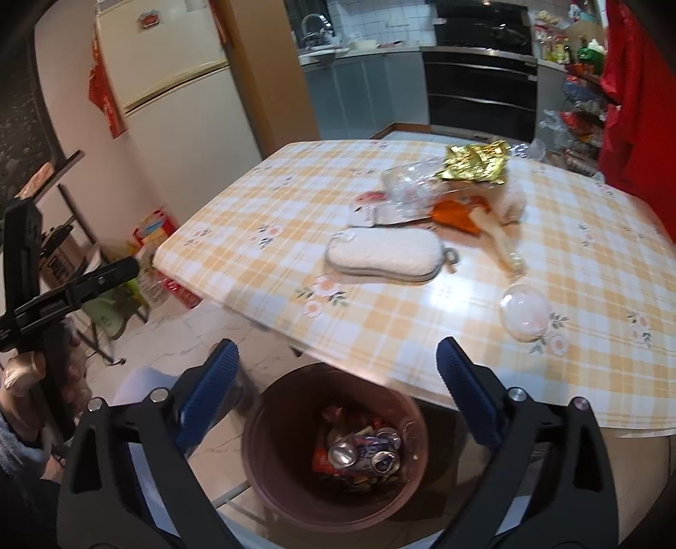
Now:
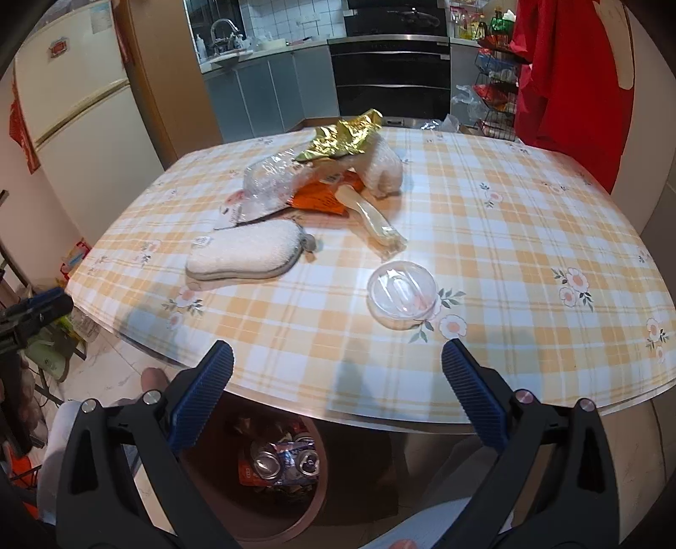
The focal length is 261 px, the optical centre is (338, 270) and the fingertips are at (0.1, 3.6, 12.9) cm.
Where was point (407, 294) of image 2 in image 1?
[529, 313]
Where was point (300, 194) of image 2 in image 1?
[438, 209]
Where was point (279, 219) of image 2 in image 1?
[418, 228]
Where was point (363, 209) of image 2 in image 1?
[496, 234]
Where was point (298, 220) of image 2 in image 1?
[435, 232]
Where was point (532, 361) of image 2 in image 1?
[606, 380]
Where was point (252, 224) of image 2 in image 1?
[393, 228]
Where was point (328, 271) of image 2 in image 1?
[468, 284]
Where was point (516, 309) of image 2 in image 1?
[600, 337]
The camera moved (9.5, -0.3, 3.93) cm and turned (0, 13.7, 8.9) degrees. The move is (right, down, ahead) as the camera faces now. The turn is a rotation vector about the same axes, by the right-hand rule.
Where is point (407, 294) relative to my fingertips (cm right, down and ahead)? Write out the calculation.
Match in image 1: (529, 313)
Lens distortion: too large to triangulate
Depth ≈ 24.2 cm
Right of the camera = (x - centre x) · depth / focal length = (407 - 338) · 24.2 / 261 = 6.4 cm
Down from the camera = (y - centre y) · depth / focal length = (294 - 270) · 24.2 / 261 = 2.2 cm
Offset = (right, down, depth) - fingertips = (6.4, 2.2, 24.2) - (0.1, 3.6, 12.9) = (6.3, -1.4, 11.3) cm
Between the fingers? no
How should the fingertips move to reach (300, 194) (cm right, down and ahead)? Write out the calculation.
Match in image 1: (438, 209)
Lens distortion: too large to triangulate
Depth ≈ 33.9 cm
Right of the camera ≈ -5.2 cm
Down from the camera ≈ -10.2 cm
Offset = (right, down, depth) - fingertips = (-5.2, -10.2, 33.9) - (0.1, 3.6, 12.9) = (-5.3, -13.8, 21.0) cm
Between the fingers? no
